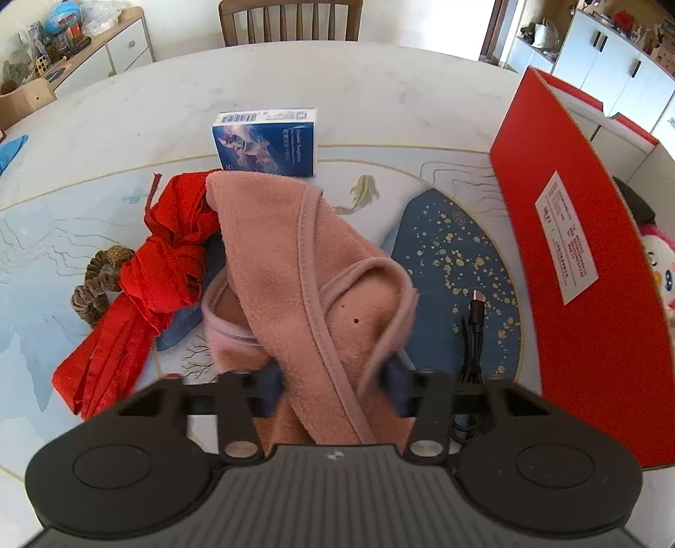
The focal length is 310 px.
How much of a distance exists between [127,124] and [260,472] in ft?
1.319

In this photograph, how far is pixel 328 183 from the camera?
9.41 inches

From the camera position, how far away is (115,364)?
13.5 centimetres

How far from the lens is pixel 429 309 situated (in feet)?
0.627

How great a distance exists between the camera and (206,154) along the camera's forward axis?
254mm

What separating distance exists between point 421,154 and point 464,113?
118 mm

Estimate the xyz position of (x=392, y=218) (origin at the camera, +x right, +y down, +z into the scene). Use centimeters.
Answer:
(4.2, -4.5, 22.5)

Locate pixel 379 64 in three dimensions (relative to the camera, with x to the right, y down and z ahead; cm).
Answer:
(6.1, -29.7, 35.7)

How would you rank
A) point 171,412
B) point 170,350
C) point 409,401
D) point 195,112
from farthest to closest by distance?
point 195,112, point 170,350, point 409,401, point 171,412

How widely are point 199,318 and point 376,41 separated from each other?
1.210 meters

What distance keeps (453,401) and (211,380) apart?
0.135m

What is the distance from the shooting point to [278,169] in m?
0.229

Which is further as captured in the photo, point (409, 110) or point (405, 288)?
point (409, 110)

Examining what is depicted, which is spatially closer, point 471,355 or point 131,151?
point 471,355

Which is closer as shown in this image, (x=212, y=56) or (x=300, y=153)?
(x=300, y=153)

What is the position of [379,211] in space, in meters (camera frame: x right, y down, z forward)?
(0.032, -0.051, 0.227)

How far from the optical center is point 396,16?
83.0 cm

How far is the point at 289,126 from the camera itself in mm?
197

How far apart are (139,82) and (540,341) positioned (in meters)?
0.585

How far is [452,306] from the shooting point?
193 mm

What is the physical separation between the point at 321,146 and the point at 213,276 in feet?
0.490

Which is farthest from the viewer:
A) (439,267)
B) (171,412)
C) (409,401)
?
(439,267)

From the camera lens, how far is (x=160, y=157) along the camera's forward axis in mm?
253
